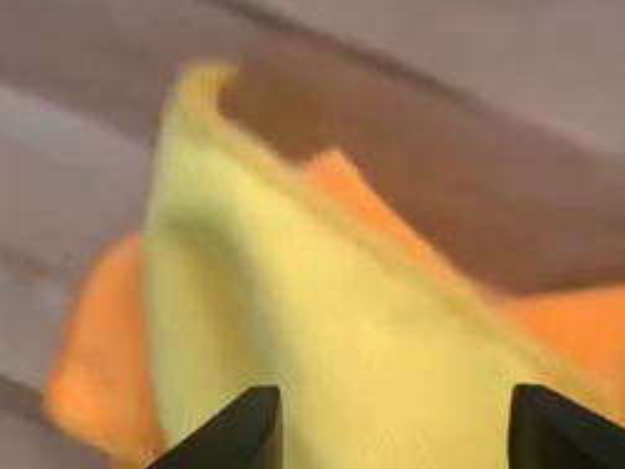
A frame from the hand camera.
From the camera's viewpoint, the closer of the yellow towel at (358,393) and the point at (576,21) is the yellow towel at (358,393).
The camera's distance to the point at (336,425) comes out to 0.17 meters.
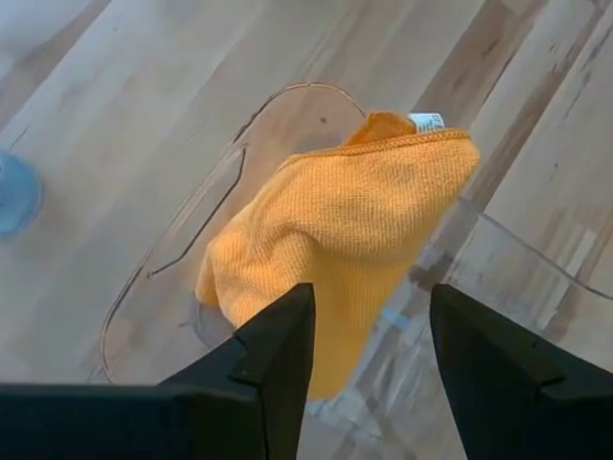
From the camera's viewpoint, the closer of the point at (461,249) and the orange towel at (331,237) is the orange towel at (331,237).
The camera's distance to the point at (98,237) comes out to 0.30 meters.
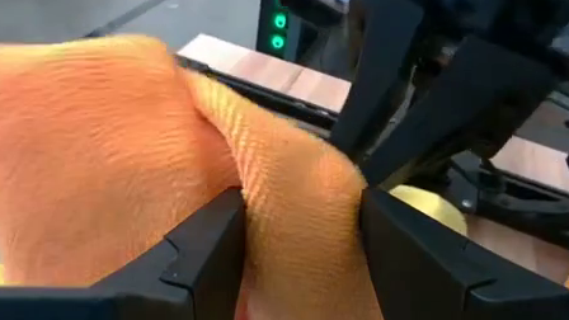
From the camera's viewpoint, the closer of the point at (446,18) and the orange towel at (287,224) is the orange towel at (287,224).
The camera's distance to the point at (98,20) comes out to 2.43 meters.
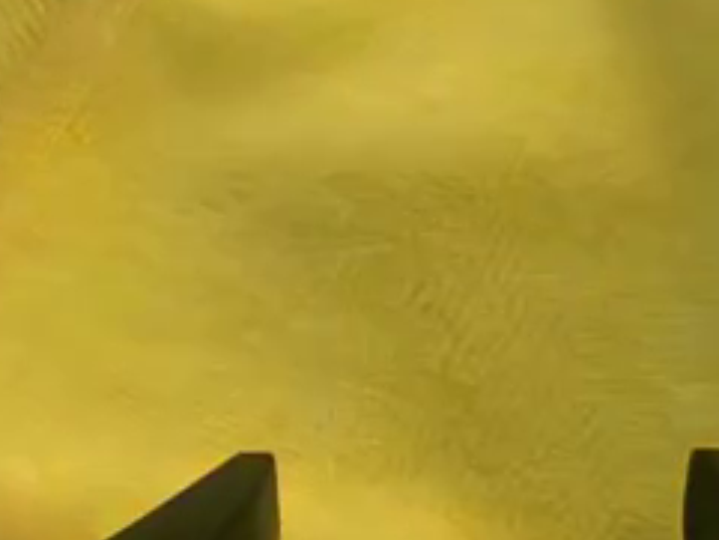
The camera's distance to the yellow cloth at (446,177) comes out to 0.16 meters.
